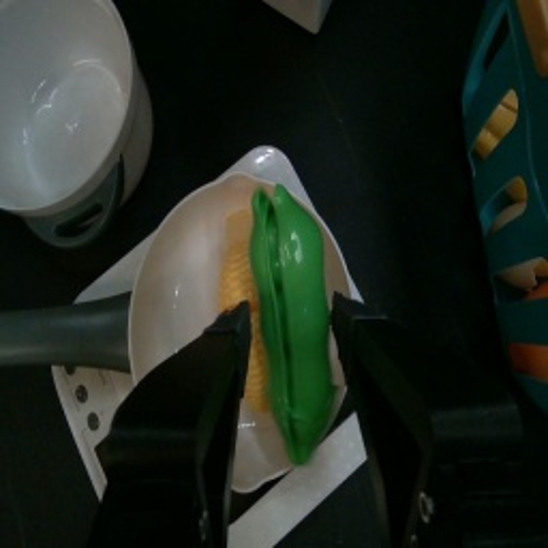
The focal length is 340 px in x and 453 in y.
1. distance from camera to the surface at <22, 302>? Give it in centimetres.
About 22.5 centimetres.
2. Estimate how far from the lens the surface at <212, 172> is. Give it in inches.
Looks like 9.1 inches.
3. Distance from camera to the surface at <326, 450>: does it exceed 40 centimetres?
Nope
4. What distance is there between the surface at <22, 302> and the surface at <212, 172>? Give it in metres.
Approximately 0.145 metres.
